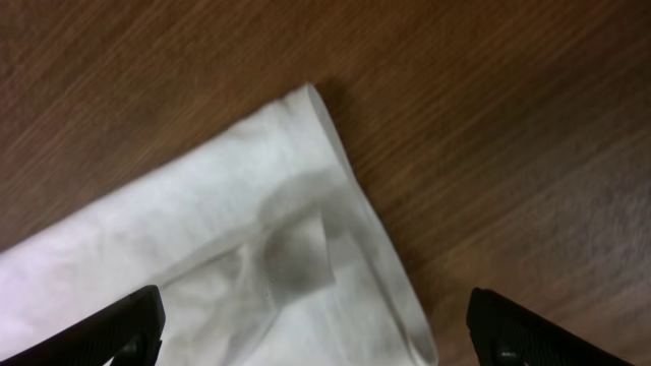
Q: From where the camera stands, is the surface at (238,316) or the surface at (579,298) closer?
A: the surface at (579,298)
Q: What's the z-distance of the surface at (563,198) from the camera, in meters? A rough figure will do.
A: 0.13 m
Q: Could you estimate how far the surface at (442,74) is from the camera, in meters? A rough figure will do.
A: 0.14 m
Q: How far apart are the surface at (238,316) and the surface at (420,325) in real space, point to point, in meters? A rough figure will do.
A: 0.09 m
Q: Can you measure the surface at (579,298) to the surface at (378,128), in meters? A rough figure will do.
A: 0.11 m
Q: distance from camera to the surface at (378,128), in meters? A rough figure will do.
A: 0.14 m
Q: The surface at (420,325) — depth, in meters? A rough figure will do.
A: 0.15 m
